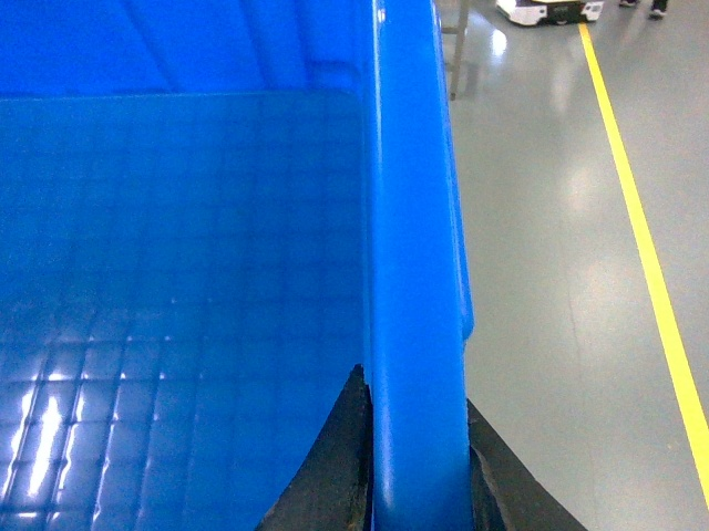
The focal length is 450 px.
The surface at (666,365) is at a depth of 124.4 cm.
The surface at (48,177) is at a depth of 27.8 cm.
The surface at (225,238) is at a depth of 25.9 cm.
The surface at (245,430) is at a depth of 22.1 cm.
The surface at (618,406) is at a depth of 118.3 cm.
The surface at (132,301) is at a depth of 24.5 cm.
